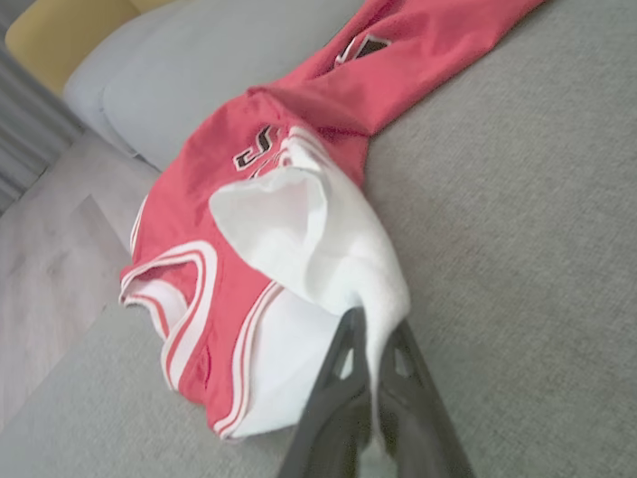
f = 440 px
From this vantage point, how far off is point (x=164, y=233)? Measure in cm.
35.9 centimetres

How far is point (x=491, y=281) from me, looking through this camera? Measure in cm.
16.7 centimetres

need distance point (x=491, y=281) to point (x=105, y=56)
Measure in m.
2.031 metres

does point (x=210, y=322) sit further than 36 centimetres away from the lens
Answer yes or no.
no

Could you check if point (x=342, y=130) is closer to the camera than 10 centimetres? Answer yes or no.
no

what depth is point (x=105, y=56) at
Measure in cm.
185.4 centimetres

